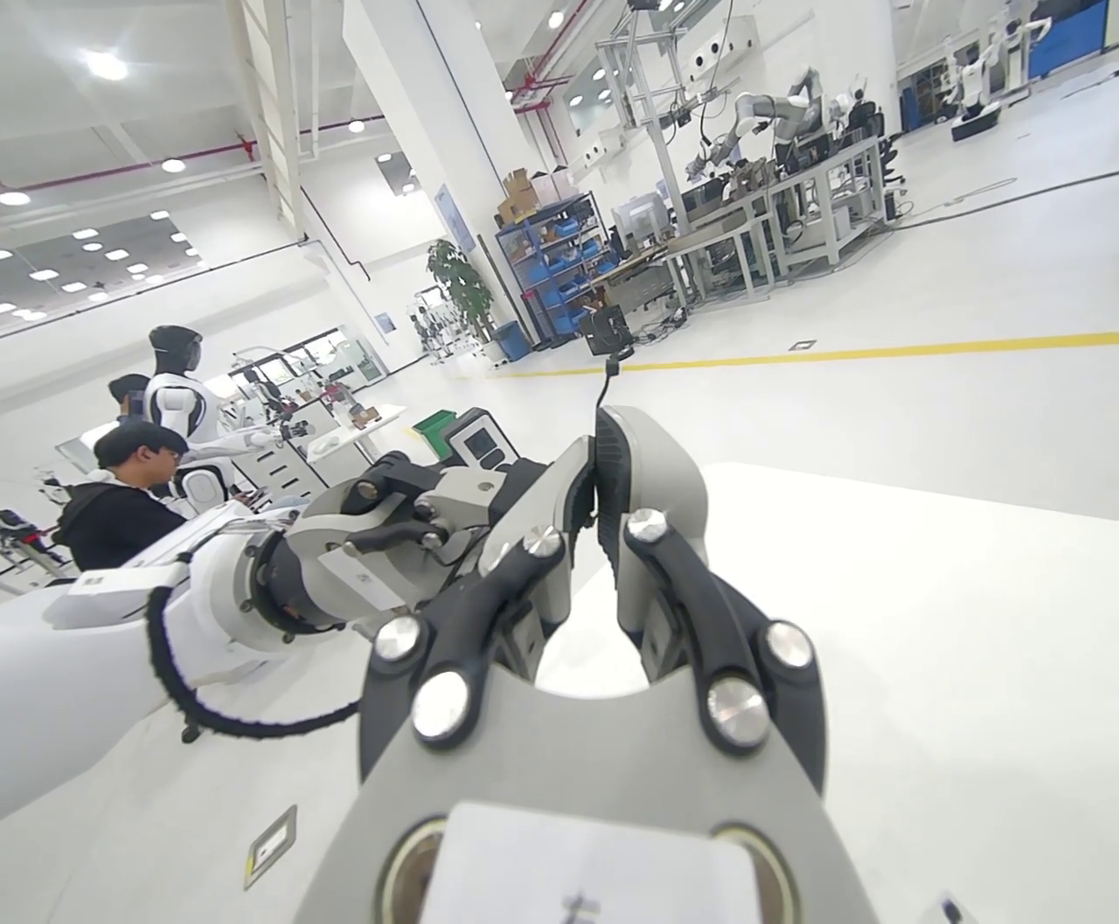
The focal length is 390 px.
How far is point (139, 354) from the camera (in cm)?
470.8
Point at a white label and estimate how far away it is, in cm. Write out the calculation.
Pixel: (507, 864)
Opposite edges: (436, 863), (751, 863)
Size in the image = 751 - 436 = 315 px
Physical size ≈ 3.5 cm
Distance = focal length · physical size / size in the image = 390 · 3.5 / 315 = 4.3 cm
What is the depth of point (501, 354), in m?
5.117
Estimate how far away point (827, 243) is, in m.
3.152
